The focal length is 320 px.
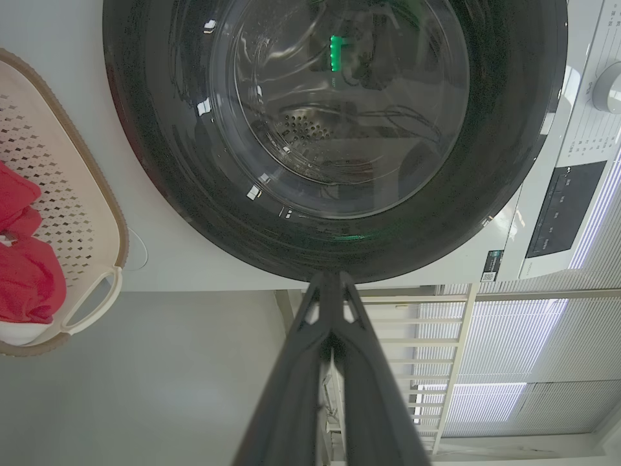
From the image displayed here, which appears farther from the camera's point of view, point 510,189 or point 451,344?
point 451,344

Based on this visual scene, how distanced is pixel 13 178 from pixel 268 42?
1.166 feet

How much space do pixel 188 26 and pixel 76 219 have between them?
12.64 inches

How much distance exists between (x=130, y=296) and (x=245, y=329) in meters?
0.65

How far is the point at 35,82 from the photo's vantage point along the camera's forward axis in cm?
37.7

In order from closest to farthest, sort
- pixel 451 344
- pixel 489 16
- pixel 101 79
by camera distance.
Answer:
pixel 489 16 → pixel 101 79 → pixel 451 344

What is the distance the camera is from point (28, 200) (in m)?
0.42

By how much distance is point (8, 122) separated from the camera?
40.5 centimetres

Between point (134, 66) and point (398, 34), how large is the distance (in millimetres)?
291

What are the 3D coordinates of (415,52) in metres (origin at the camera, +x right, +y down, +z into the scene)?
(0.123, -0.211, 0.363)

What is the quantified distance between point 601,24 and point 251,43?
1.291 ft

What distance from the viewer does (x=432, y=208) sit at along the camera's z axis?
0.40 m

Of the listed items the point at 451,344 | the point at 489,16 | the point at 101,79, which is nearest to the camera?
the point at 489,16

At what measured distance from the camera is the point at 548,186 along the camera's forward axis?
16.09 inches

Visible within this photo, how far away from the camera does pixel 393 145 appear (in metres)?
0.42

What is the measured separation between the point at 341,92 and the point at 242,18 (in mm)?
138

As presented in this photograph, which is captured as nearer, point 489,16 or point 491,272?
point 489,16

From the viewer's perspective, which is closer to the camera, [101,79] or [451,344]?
[101,79]

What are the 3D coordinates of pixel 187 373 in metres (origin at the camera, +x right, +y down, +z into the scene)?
(-0.334, 0.386, 0.875)

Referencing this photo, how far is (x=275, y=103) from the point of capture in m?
0.43

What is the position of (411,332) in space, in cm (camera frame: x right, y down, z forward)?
(65.7, 65.1, 195.6)

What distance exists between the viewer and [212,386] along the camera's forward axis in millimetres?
999

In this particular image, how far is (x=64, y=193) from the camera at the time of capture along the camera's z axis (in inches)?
18.31
